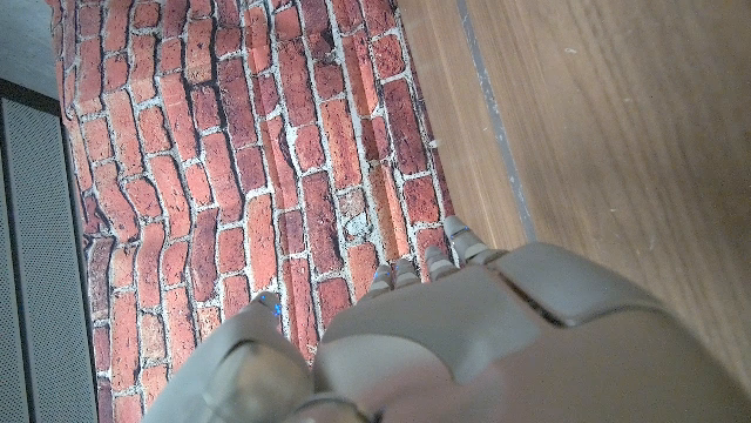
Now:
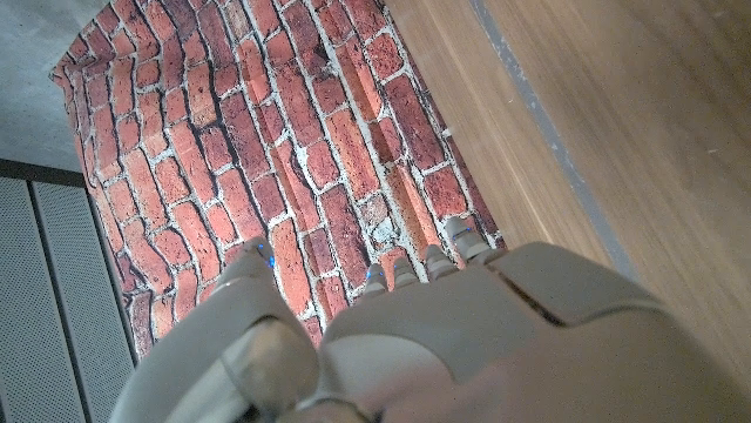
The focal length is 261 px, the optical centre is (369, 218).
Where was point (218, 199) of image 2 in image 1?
[200, 159]
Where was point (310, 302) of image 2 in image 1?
[274, 279]
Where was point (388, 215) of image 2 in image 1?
[365, 211]
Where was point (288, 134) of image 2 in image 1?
[281, 111]
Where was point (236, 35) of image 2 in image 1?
[246, 0]
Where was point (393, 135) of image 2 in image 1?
[383, 135]
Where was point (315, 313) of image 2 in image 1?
[277, 290]
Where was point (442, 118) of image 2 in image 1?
[432, 129]
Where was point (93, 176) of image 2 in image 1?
[70, 108]
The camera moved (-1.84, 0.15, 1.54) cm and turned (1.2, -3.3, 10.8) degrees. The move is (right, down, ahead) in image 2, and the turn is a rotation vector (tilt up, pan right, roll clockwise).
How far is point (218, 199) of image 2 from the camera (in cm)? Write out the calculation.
Match in image 1: (200, 159)
Lens distortion: small
Without the rotation = (200, 159) rotated by (-1.2, 3.3, -10.8) degrees = (214, 197)
Parallax in x = 214 − 218 = -4 px, too small to triangulate
Depth by eye ≈ 60.2 cm
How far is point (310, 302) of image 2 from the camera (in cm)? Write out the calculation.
Match in image 1: (274, 279)
Lens distortion: small
Without the rotation = (274, 279) rotated by (-1.2, 3.3, -10.8) degrees = (303, 299)
Parallax in x = 303 − 310 = -7 px, too small to triangulate
Depth by eye ≈ 53.2 cm
